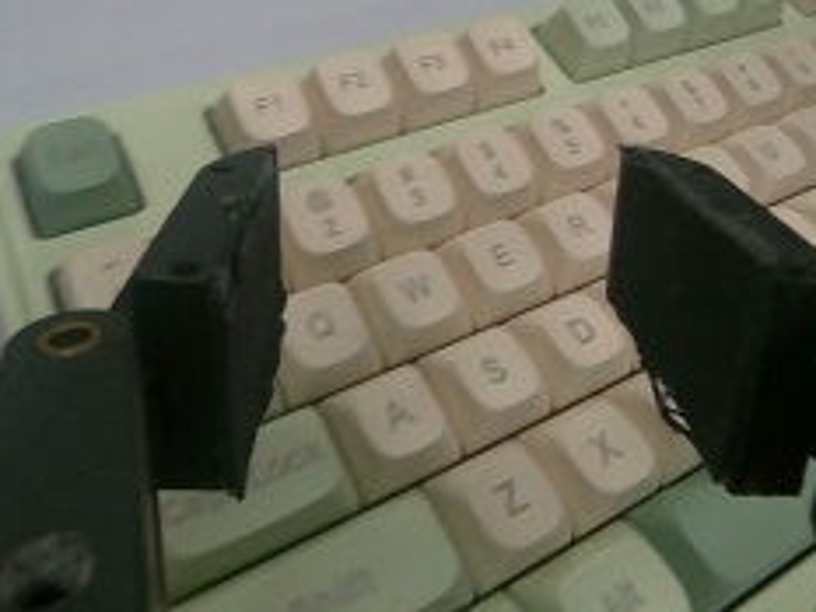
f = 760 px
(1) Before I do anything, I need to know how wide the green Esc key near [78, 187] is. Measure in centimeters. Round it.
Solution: roughly 2 centimeters
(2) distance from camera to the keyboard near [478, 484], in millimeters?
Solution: roughly 116 millimeters
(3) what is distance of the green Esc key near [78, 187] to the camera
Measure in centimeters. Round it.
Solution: roughly 13 centimeters
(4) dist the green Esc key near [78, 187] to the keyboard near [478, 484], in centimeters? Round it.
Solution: roughly 8 centimeters
